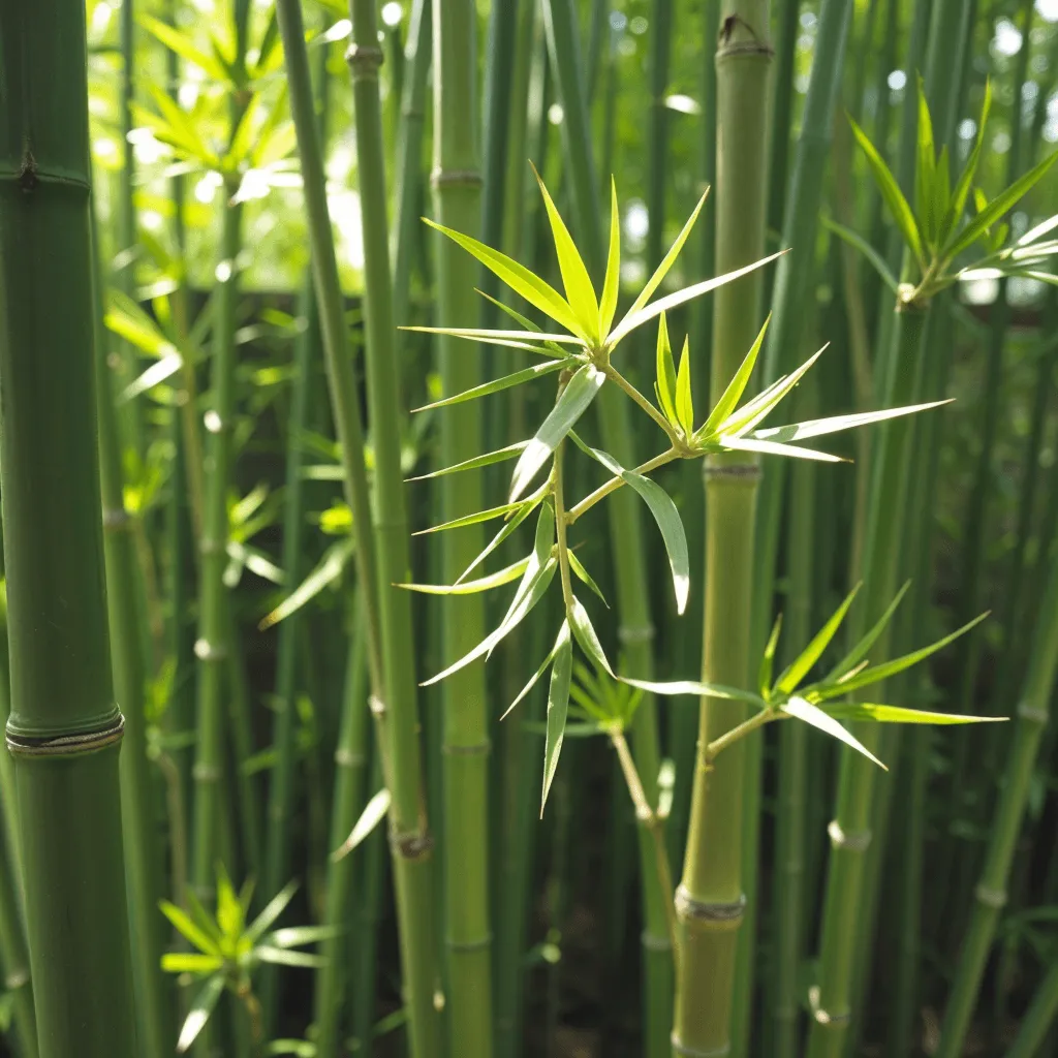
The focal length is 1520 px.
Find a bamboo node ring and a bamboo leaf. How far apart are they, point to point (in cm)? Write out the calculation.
Bamboo node ring: at (68, 742), depth ≈ 96.0 cm
Bamboo leaf: at (557, 710), depth ≈ 89.8 cm
Difference in the image plane ≈ 31.0 cm
Depth difference = 96.0 − 89.8 = 6.2 cm
Straight-line distance = √(difference in the image plane² + depth difference²) = √(31.0² + 6.2²) = 31.6 cm
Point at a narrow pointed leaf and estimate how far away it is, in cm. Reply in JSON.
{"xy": [839, 424], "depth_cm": 86.1}
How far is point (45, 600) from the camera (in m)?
0.938
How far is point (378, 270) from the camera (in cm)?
119.0
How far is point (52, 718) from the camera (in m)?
0.956
